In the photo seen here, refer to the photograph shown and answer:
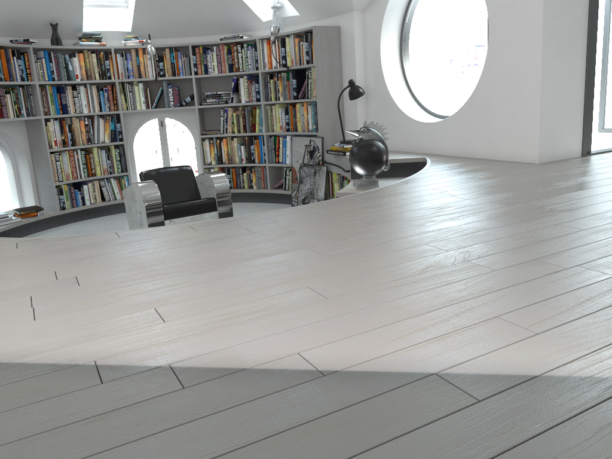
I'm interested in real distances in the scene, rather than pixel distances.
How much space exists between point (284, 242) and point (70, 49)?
5261mm

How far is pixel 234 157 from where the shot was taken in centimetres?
693

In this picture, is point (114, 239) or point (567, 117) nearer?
point (114, 239)

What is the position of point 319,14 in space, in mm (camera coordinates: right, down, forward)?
(154, -2278, 6048)

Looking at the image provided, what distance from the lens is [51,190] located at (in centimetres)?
619

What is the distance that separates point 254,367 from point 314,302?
407 mm

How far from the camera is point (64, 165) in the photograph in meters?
6.28

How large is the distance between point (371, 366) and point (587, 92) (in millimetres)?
3877

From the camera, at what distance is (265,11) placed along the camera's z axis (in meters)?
6.51

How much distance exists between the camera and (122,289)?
1.83 metres

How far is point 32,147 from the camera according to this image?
6.20 meters

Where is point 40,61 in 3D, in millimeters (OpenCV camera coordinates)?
(-2993, -1714, 5983)

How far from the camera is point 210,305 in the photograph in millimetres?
1642

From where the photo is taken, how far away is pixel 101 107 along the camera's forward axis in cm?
655

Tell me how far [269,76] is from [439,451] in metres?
6.04

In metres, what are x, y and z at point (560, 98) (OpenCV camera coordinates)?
(1.96, -0.88, 4.08)

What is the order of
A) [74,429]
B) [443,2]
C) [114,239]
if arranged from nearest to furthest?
[74,429], [114,239], [443,2]

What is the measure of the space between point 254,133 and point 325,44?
1.49 meters

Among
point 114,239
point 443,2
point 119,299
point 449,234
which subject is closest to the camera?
point 119,299

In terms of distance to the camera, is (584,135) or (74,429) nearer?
(74,429)

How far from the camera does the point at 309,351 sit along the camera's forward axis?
130cm

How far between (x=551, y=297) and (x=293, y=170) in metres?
5.00
